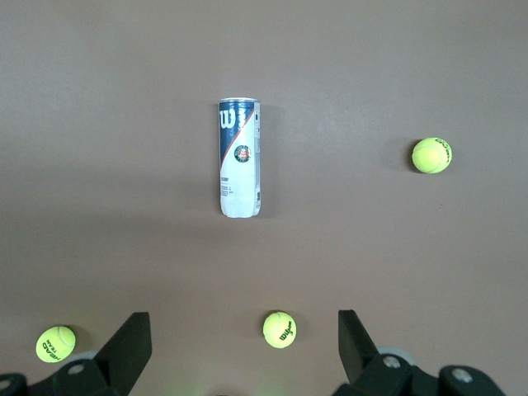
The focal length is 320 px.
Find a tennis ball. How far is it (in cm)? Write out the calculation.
Position in the image: (431, 153)
Endpoints: (431, 138), (431, 172)
Size in pixels = 172 - 138 = 34 px
Actual size ≈ 6.3 cm
Distance = focal length · actual size / size in pixels = 320 · 6.3 / 34 = 59.3 cm
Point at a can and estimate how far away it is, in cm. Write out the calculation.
Position in the image: (239, 113)
Endpoints: (238, 97), (240, 217)
Size in pixels = √((240 - 238)² + (217 - 97)²) = 120 px
Actual size ≈ 20.8 cm
Distance = focal length · actual size / size in pixels = 320 · 20.8 / 120 = 55.5 cm
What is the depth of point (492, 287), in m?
0.678
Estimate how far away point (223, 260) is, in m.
0.662
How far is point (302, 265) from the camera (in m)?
0.666
